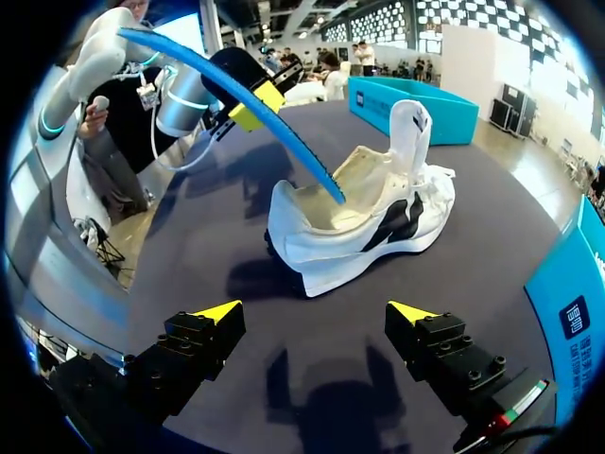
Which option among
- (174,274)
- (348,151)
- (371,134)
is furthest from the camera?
(371,134)

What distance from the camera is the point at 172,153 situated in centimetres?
73.3

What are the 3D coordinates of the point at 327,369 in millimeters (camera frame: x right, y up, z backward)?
(12, -137, -166)

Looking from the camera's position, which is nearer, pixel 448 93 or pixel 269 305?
pixel 269 305

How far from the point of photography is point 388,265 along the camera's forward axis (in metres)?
0.237

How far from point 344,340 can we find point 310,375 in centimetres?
5.3

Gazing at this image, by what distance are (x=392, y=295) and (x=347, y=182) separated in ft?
0.459

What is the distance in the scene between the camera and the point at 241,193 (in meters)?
0.368

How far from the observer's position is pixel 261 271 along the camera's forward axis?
24.9 cm

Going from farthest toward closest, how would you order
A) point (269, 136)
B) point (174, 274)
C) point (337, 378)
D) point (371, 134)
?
point (269, 136), point (371, 134), point (174, 274), point (337, 378)

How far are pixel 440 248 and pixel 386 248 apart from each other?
0.092 meters

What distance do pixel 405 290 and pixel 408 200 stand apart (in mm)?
105

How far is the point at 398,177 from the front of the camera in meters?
0.173

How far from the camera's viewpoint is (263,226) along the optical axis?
302mm

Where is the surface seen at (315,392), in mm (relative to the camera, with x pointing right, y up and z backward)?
(0, -158, -151)

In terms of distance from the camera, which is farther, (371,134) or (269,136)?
(269,136)

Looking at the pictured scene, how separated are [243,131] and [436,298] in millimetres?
739

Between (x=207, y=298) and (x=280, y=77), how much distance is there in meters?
0.291

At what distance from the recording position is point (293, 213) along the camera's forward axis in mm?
156

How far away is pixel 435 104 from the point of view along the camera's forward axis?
1.124ft

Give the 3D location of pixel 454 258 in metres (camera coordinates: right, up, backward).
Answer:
(0.193, -0.036, -0.227)

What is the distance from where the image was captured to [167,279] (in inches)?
9.91

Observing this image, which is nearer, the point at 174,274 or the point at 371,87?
the point at 174,274
